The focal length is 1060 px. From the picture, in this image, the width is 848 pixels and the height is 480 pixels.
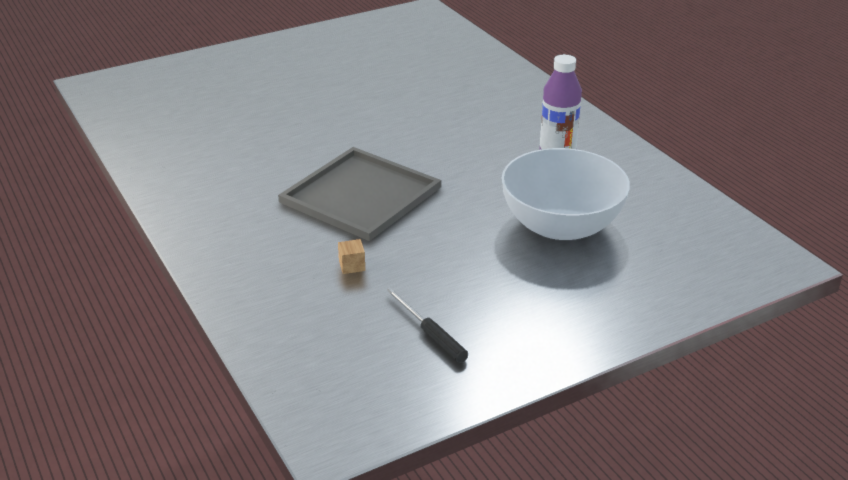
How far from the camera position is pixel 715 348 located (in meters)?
2.455

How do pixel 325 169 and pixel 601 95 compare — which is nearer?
pixel 325 169

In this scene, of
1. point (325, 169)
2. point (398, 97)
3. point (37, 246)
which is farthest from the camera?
point (37, 246)

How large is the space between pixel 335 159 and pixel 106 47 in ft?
8.416

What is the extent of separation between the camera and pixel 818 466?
215.5 cm

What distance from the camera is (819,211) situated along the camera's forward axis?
2.925 meters

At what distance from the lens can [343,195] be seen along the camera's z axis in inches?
57.71

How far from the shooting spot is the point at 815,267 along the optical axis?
1.331 meters

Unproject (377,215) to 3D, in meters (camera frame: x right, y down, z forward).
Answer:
(-0.063, -0.033, 1.425)

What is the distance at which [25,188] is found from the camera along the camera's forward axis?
3031 mm

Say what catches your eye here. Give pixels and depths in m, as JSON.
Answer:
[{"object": "screwdriver", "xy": [436, 332], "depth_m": 1.204}, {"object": "tray", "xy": [360, 192], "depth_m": 1.472}]

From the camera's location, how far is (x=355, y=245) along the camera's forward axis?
132.3 centimetres

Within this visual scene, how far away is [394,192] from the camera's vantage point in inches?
57.95

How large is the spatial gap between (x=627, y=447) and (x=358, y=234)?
1.055 meters

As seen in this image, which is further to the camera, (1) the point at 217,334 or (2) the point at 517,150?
(2) the point at 517,150

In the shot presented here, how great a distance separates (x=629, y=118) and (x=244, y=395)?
2.442 m

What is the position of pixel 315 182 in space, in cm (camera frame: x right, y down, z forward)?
(-15.4, -8.1, 149.4)

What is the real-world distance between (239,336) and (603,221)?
0.473 meters
